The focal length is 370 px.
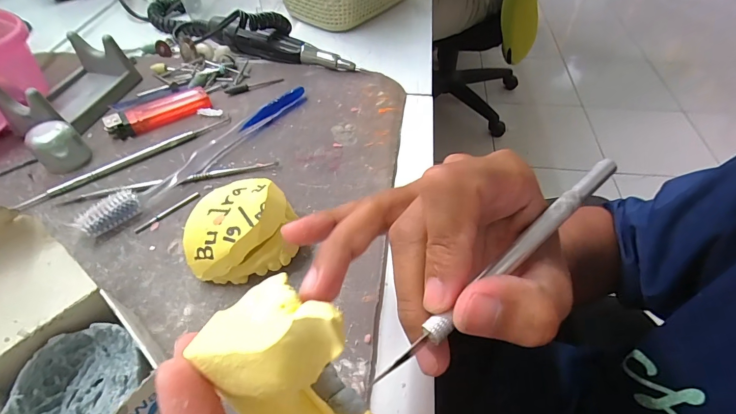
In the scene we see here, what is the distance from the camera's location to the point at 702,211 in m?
0.260

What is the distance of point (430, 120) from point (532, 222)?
0.213 meters

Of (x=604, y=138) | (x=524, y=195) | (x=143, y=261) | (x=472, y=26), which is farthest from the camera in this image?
(x=604, y=138)

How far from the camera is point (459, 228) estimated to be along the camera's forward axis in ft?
0.399

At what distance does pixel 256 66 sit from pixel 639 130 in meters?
1.636

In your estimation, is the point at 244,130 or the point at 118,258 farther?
the point at 244,130

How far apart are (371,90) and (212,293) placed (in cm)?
21.4

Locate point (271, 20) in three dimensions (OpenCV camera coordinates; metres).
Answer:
(-0.087, -0.169, 0.332)

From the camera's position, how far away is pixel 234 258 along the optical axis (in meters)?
0.188

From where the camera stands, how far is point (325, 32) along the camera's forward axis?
1.312 ft

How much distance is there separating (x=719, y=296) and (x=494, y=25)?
115.7cm

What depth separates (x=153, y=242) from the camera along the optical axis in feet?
0.732

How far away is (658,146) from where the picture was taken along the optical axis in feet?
4.786

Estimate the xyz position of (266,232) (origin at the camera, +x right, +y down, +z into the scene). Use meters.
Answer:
(-0.053, 0.013, 0.191)

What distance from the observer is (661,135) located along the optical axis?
4.806ft

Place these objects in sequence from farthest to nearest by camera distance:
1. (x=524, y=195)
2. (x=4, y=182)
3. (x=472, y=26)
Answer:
1. (x=472, y=26)
2. (x=4, y=182)
3. (x=524, y=195)

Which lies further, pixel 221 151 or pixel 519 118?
pixel 519 118

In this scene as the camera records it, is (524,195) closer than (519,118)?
Yes

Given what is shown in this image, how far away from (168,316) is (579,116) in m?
1.692

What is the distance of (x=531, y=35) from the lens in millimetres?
1137

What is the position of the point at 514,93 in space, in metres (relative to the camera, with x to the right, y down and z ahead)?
(0.647, -0.503, 1.641)

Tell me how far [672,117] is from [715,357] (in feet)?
5.393

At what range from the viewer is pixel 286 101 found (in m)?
0.302
